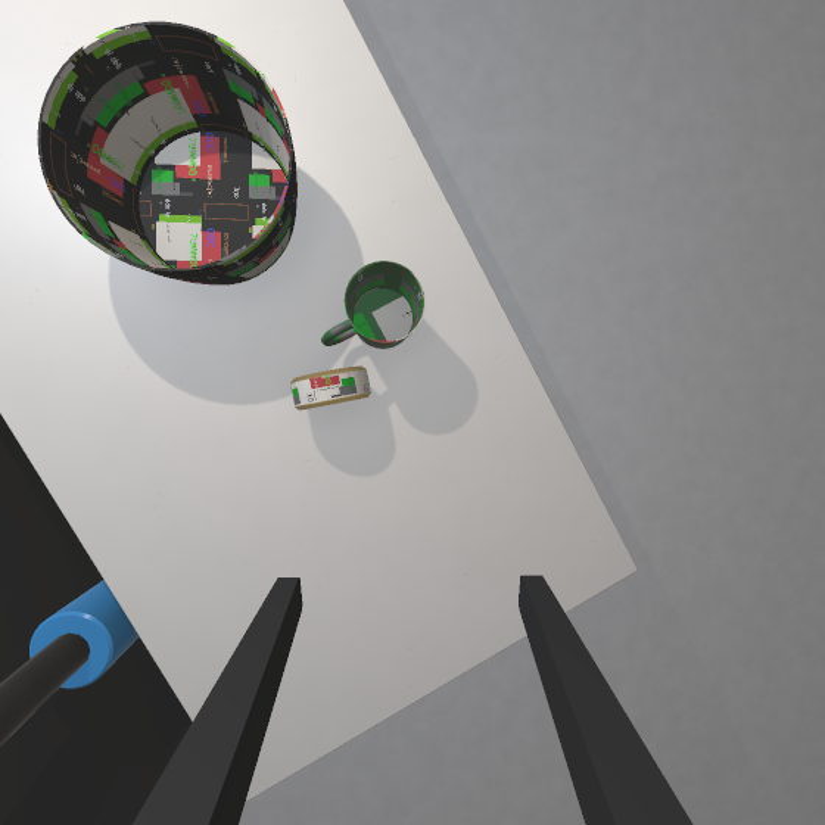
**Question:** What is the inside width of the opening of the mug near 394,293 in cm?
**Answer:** around 7.8 centimeters

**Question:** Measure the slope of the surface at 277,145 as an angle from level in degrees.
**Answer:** around 80 degrees

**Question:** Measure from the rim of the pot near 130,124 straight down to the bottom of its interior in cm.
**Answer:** around 12.9 centimeters

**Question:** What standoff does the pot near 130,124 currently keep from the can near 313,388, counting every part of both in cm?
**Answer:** around 11.9 centimeters

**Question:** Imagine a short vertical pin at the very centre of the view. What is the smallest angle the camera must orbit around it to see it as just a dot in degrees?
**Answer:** around 5 degrees

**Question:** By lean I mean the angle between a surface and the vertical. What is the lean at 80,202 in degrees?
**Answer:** around 6 degrees

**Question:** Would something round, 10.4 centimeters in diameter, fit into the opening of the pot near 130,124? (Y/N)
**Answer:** Y

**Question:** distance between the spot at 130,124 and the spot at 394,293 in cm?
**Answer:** around 32.1 centimeters

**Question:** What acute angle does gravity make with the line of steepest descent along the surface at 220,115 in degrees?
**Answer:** around 11 degrees

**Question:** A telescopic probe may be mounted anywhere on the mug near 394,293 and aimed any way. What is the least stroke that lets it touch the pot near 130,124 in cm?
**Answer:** around 8.2 centimeters

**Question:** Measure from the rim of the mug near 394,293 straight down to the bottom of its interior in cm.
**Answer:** around 9.7 centimeters

